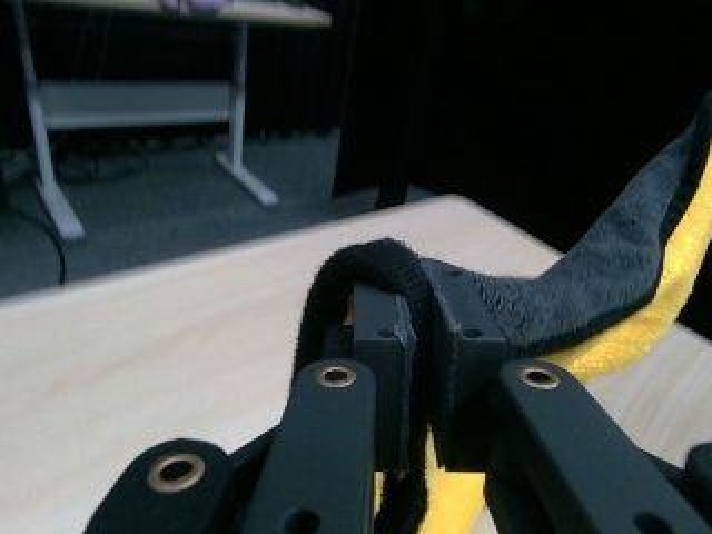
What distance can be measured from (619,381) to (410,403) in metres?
0.461

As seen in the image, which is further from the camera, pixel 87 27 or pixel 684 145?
pixel 87 27

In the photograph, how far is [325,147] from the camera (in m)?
2.756

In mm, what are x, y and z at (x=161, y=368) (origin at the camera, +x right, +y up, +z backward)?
(-152, -79, -377)

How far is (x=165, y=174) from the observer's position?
2109 millimetres

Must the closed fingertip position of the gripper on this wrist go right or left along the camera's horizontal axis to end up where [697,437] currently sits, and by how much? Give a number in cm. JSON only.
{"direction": "right", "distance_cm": 29.2}

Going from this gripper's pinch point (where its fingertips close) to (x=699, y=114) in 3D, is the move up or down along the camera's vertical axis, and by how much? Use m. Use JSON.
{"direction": "up", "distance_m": 0.099}

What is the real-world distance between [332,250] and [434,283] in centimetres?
47.7

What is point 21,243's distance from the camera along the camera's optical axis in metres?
1.549

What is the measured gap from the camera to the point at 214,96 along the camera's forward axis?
2150mm

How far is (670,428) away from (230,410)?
0.383 metres

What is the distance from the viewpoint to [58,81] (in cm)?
170.4

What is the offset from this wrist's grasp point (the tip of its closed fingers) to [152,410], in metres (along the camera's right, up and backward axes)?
(-0.157, -0.096, -0.232)

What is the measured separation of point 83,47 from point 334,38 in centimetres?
128.6

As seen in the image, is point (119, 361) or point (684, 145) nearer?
point (684, 145)

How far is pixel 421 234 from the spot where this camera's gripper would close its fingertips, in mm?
538

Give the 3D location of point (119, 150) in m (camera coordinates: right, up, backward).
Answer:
(-1.090, 0.538, -2.220)

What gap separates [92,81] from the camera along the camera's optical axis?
1.827 meters

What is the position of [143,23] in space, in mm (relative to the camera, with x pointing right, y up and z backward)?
(-851, 976, -1925)

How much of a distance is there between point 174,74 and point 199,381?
81.39 inches

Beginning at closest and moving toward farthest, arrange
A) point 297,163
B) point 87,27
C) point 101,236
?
1. point 101,236
2. point 87,27
3. point 297,163

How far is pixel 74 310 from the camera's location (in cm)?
41.1

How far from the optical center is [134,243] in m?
1.654

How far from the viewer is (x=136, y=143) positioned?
88.71 inches

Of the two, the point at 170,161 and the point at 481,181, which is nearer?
the point at 481,181

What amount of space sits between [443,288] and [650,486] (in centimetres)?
5.0

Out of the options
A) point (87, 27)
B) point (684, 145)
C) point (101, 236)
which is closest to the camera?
point (684, 145)
